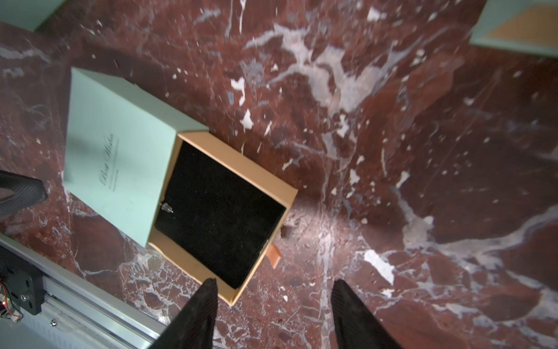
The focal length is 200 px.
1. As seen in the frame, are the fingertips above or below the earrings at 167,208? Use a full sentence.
In the frame, the fingertips are below the earrings at 167,208.
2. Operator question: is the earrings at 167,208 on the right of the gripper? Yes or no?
No
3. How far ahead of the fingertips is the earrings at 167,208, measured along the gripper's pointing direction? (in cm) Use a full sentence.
Along the tool axis, the earrings at 167,208 sits beyond the tool tip by 6.0 centimeters.
